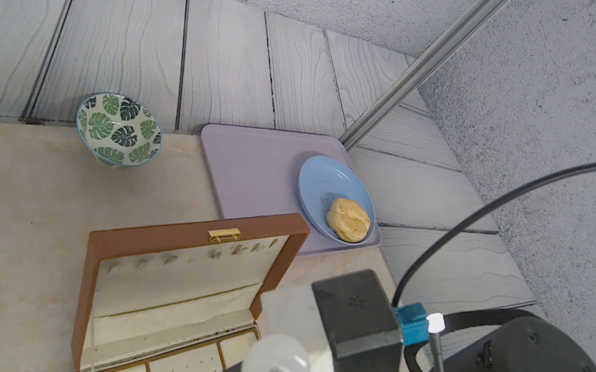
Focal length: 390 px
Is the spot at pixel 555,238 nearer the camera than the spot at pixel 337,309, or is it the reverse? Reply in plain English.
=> That would be the spot at pixel 337,309.
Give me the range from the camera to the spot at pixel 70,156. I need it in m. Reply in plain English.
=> The depth is 0.539 m.
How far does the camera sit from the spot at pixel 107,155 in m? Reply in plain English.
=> Around 0.566 m.
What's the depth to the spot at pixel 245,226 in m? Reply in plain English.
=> It's roughly 0.393 m from the lens.
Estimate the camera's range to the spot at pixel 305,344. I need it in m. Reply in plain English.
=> The camera is 0.127 m from the spot at pixel 305,344.
